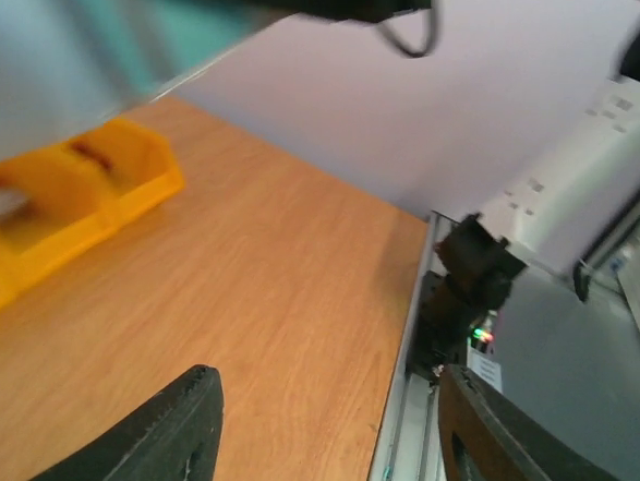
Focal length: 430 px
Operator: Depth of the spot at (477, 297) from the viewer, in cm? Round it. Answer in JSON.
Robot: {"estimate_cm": 46}
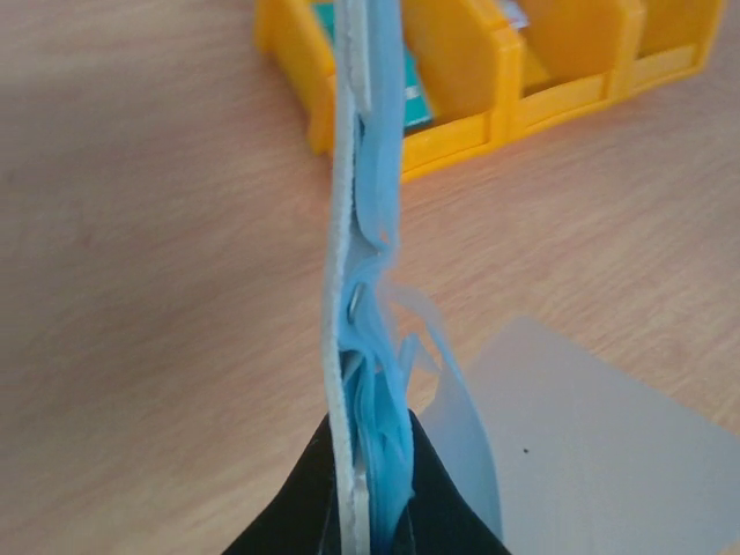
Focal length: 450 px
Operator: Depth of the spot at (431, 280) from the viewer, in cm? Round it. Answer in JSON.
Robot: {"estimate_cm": 30}
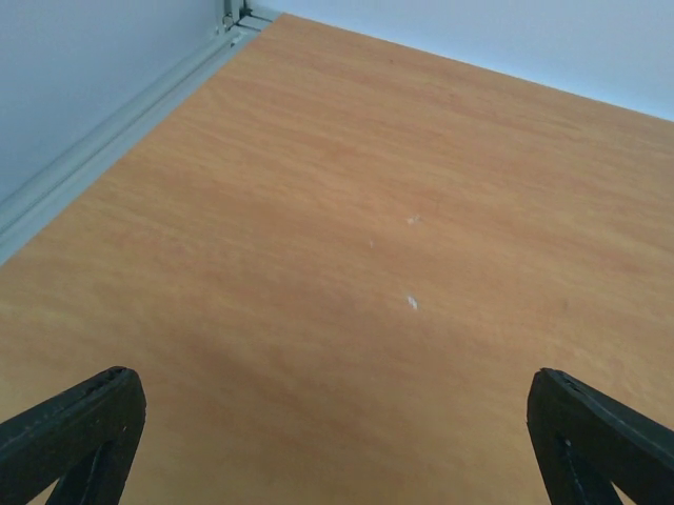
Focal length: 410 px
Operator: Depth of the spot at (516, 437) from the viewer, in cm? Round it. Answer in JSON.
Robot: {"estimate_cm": 18}
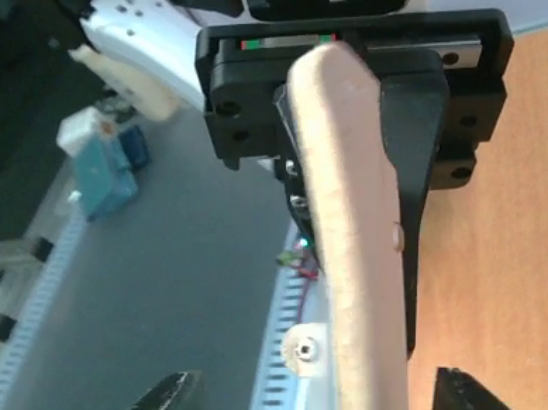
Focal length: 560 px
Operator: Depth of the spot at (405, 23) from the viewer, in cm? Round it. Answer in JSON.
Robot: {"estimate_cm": 17}
